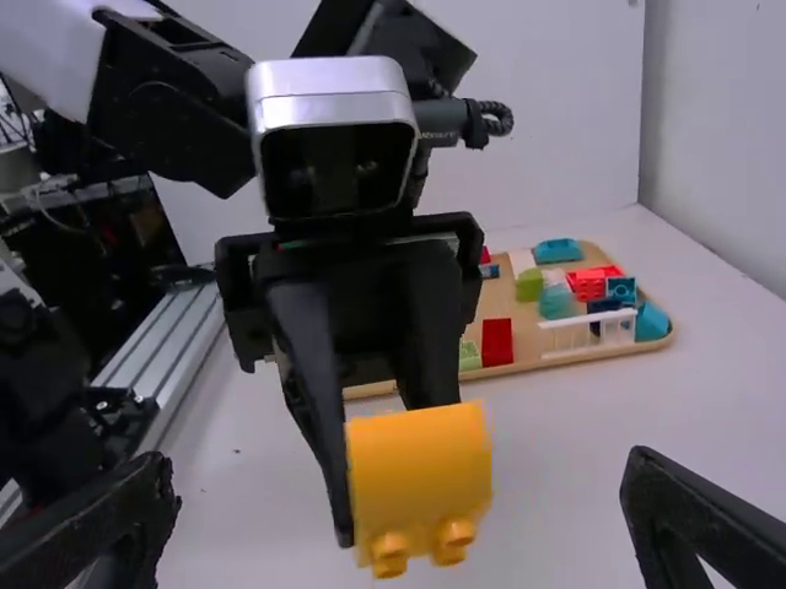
What is the current distance between the fingertips and the block located at <420, 473>? Answer in centimeters. Roughly is fine. Just the number.
1

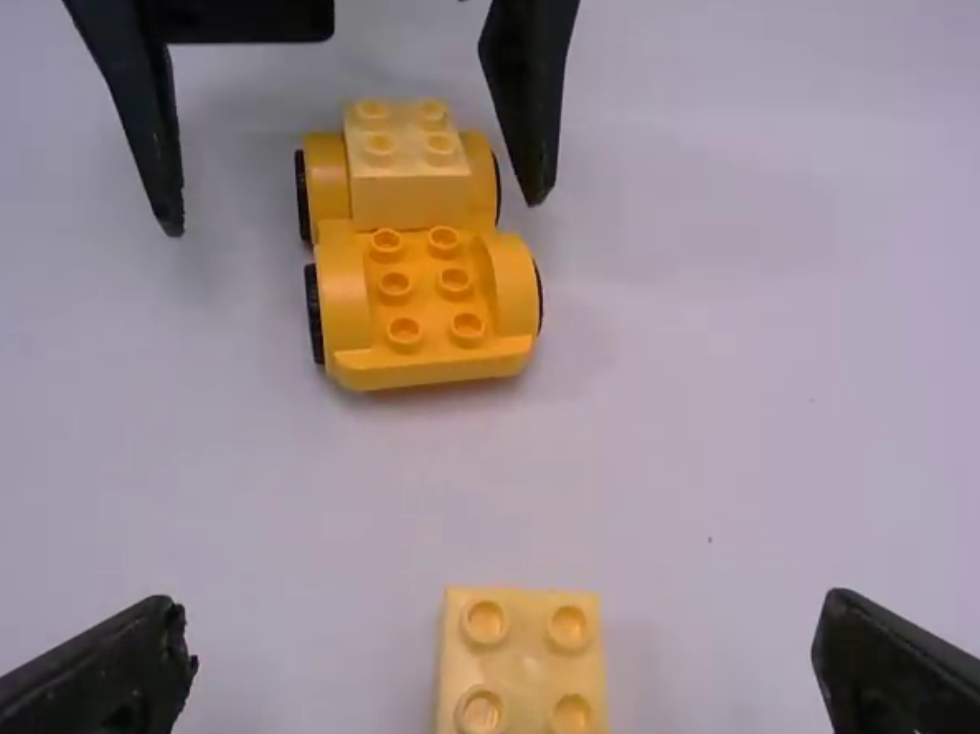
What is the current distance between the fingertips and the pale block located at <409, 187>? Answer in centimeters. Roughly is fine. Just the number.
12

